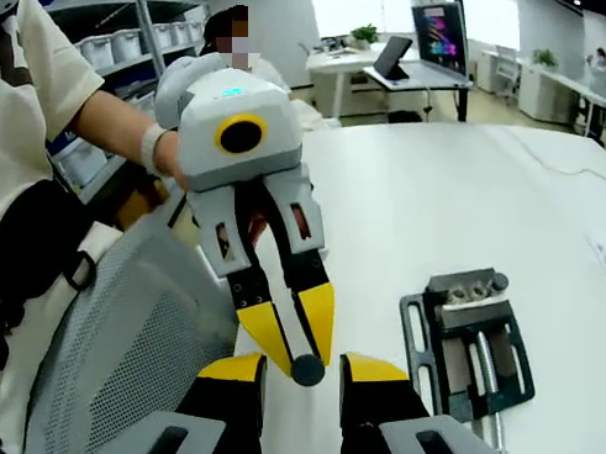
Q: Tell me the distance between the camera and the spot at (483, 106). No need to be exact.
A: 2.65 m
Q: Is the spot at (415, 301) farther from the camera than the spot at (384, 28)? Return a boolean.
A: false
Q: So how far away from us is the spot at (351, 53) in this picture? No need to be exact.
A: 2.20 m
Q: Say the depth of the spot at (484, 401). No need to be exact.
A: 0.14 m
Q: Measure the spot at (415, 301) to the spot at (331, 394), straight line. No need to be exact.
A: 0.13 m
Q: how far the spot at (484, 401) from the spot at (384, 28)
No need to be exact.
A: 4.39 m
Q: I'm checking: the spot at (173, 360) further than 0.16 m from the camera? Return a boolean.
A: true
